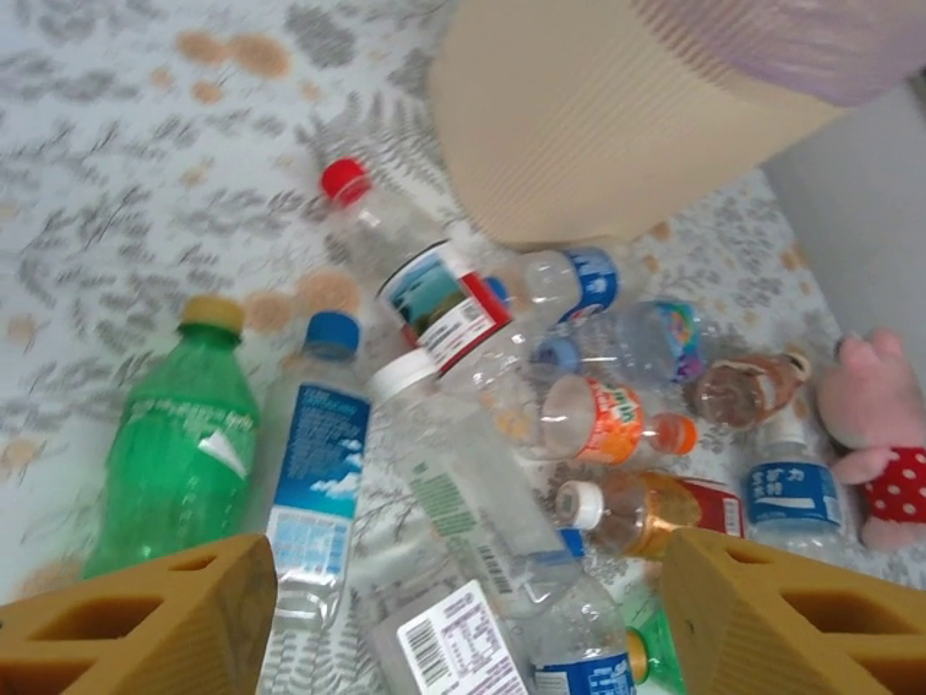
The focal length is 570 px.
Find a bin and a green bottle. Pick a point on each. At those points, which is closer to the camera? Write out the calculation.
Bin: pixel (608, 131), depth ~ 33.8 cm
Green bottle: pixel (174, 449), depth ~ 24.3 cm
Comparison: 24.3 < 33.8
Closer: green bottle
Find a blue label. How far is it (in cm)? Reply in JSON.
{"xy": [314, 485], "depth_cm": 26.5}
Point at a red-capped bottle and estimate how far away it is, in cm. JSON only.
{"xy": [427, 290], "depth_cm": 33.8}
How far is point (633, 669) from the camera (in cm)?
33.8
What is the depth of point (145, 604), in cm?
7.1
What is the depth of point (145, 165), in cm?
34.3
